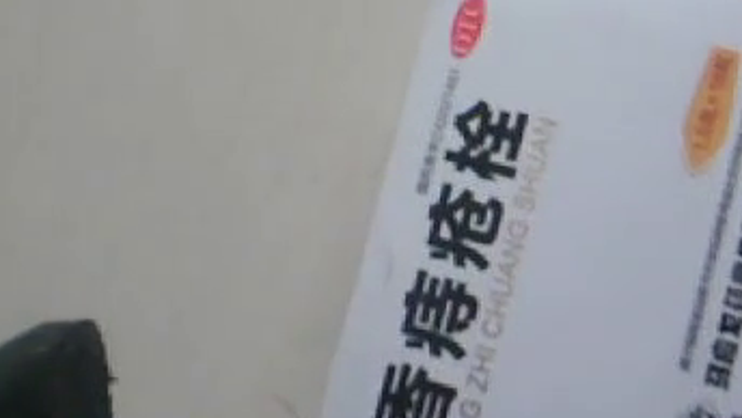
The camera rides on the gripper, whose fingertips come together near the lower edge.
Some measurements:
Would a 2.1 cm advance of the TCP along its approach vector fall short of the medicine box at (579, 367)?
no
